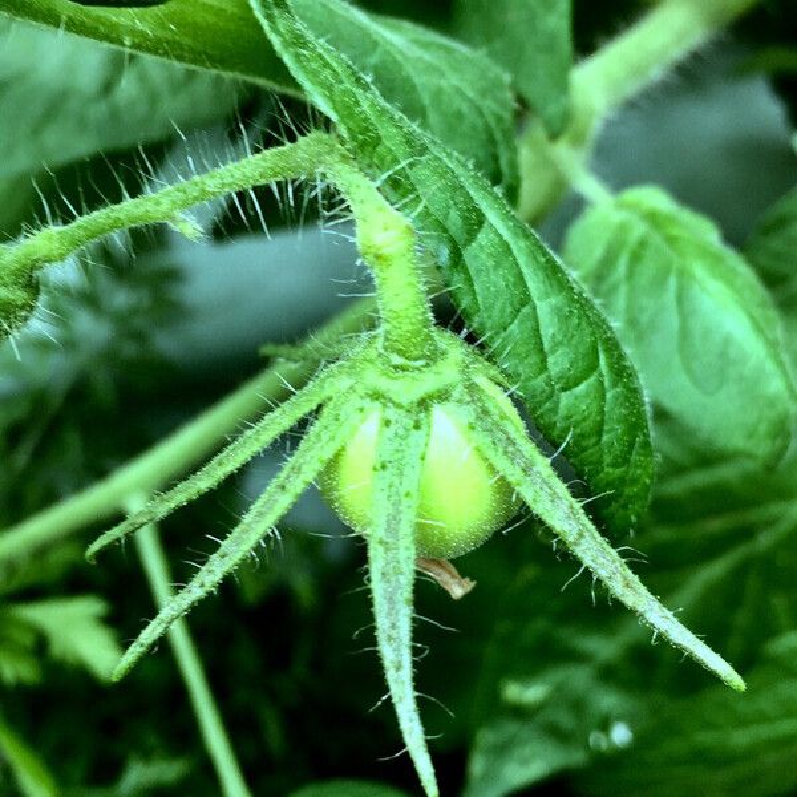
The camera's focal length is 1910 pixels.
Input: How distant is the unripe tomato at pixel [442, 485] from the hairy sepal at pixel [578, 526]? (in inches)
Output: Around 0.3 in.
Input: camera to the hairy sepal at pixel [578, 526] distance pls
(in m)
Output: Around 0.095 m.
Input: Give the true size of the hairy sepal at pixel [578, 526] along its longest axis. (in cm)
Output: Maybe 2.0 cm.
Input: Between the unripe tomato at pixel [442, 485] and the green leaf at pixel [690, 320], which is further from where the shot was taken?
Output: The green leaf, it's more distant.
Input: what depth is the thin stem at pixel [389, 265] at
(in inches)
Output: Estimated at 3.7 in.
